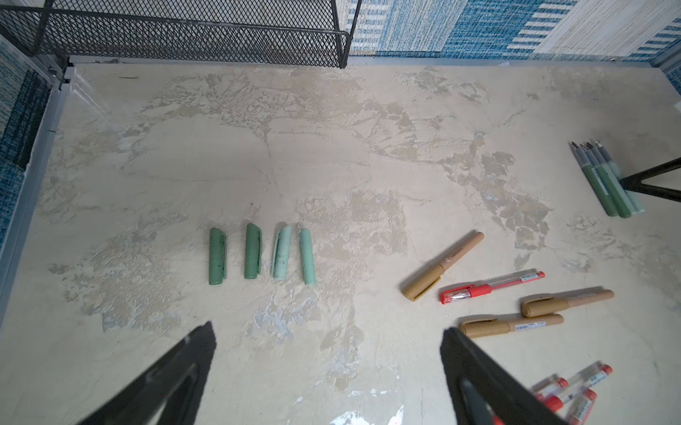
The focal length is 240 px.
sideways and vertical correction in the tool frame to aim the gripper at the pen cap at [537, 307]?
It's 0.257 m right and 0.144 m down.
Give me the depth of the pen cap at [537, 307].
Depth: 0.286 m.
